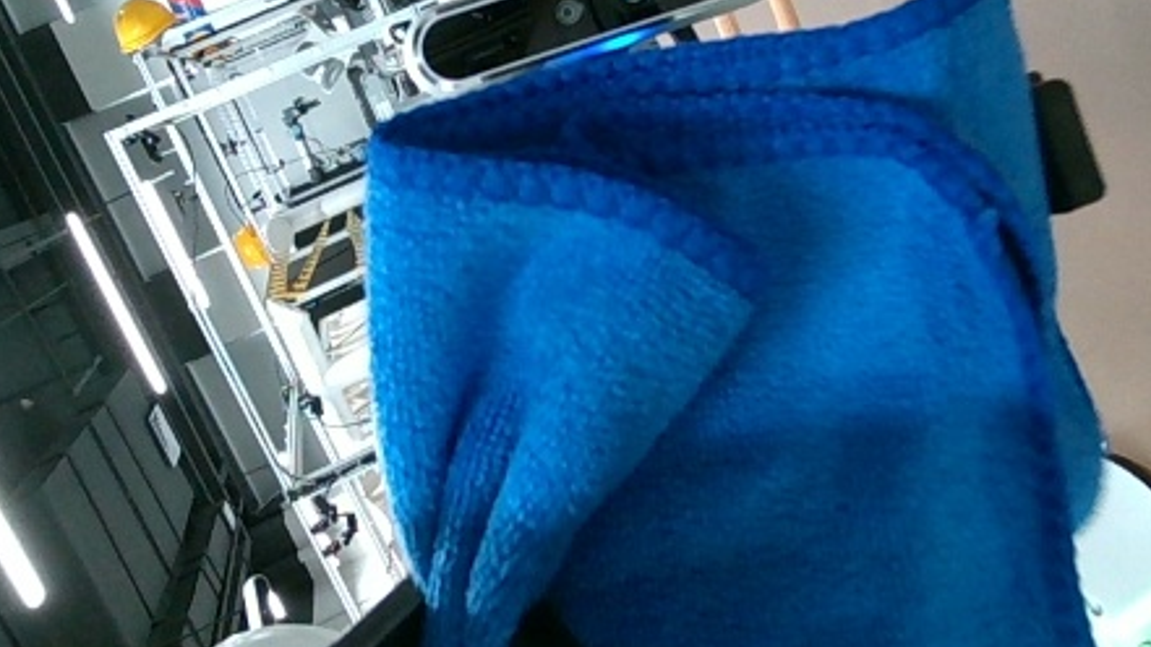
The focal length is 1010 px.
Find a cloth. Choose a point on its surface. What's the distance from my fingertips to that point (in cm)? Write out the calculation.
Where the fingertips would meet: pixel (469, 609), depth ≈ 16.4 cm
Cloth: pixel (729, 387), depth ≈ 14.4 cm
Forward = object depth - fingertip depth = 14.4 - 16.4 = -2.0 cm
Right of the fingertips ≈ 3.8 cm
Down from the fingertips ≈ -3.9 cm
Straight-line distance = sqrt(forward^2 + right^2 + down^2) = sqrt((-2.0)^2 + 3.8^2 + (-3.9)^2) = 5.8 cm
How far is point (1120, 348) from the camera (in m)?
0.706
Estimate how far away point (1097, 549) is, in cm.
76.5
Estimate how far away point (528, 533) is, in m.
0.130
